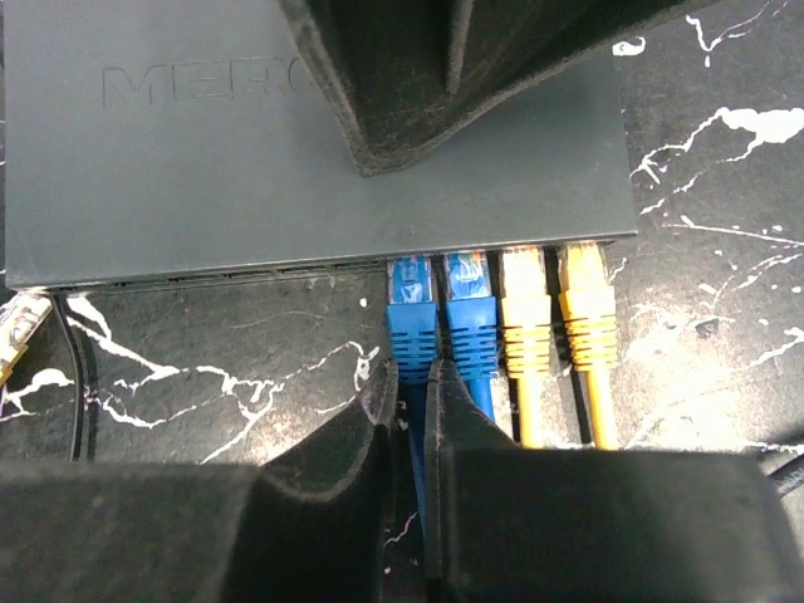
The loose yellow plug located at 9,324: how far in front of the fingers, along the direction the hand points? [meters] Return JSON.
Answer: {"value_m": 0.009}
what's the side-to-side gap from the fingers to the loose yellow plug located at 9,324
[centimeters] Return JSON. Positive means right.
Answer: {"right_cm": -11.0}
